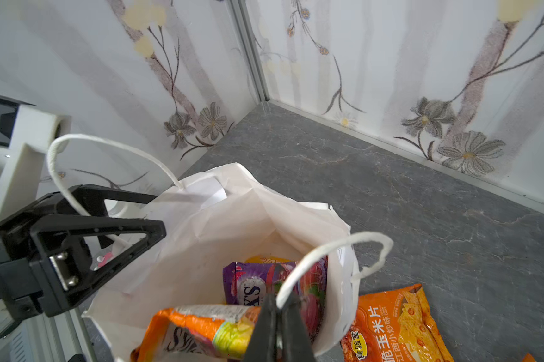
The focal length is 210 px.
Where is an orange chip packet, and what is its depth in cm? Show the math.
Location: (393, 346)
Opposite edges: (343, 350), (438, 331)
Size in pixels = √((438 − 343)² + (350 − 331)²) = 97 px
True size ≈ 14.1 cm
Depth = focal length × true size / size in pixels = 210 × 14.1 / 97 = 30.5 cm
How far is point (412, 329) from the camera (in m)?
0.318
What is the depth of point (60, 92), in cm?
40.6
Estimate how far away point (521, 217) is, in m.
0.389
